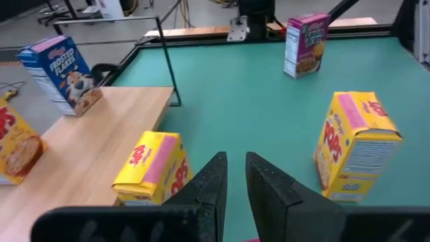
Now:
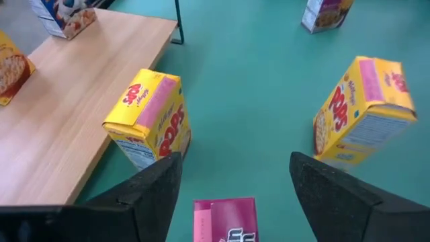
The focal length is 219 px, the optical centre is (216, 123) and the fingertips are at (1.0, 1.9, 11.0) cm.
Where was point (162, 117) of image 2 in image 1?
[166, 172]
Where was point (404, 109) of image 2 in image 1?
[387, 131]
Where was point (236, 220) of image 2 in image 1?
out of view
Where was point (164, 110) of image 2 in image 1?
[169, 166]
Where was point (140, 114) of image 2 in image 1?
[146, 172]
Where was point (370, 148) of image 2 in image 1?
[372, 174]
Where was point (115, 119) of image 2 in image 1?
[123, 180]
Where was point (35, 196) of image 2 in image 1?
out of view
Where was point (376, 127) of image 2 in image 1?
[369, 152]
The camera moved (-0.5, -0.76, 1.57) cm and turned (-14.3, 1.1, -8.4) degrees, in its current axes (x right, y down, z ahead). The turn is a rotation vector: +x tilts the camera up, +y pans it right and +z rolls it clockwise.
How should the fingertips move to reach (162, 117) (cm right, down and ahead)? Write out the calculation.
In image 1: (166, 172)
Lens distortion: small
Corrected for the turn = (166, 172) rotated by (14.3, -1.1, 8.4) degrees = (160, 109)
Parallax in y = 109 - 117 = -8 px, too small to triangulate
Estimated depth ≈ 19.3 cm
Right of the camera = (x - centre x) * depth / focal length = (162 - 216) * 19.3 / 219 = -4.8 cm
Down from the camera = (y - centre y) * depth / focal length = (117 - 123) * 19.3 / 219 = -0.5 cm
Offset = (right, down, depth) - fingertips = (-4.8, -0.5, 19.3) - (1.0, 1.9, 11.0) = (-5.8, -2.4, 8.3) cm
Between the fingers? no
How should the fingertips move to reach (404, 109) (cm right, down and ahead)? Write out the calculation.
In image 1: (387, 131)
Lens distortion: small
Corrected for the turn = (387, 131) rotated by (14.3, -1.1, 8.4) degrees = (383, 101)
Parallax in x = 383 - 404 = -21 px
Pixels from centre = 383 - 216 = 167 px
Depth = (focal length * move right - pixels from centre * move ahead) / parallax = (219 * (-0.5) - 167 * 1.57) / (-21) = (-109.5 - 262.19) / (-21) = -371.69 / (-21) = 17.7 cm
Right of the camera ≈ 15.4 cm
Down from the camera ≈ -1.1 cm
Offset = (right, down, depth) - fingertips = (15.4, -1.1, 17.7) - (1.0, 1.9, 11.0) = (14.4, -3.0, 6.7) cm
Between the fingers? no
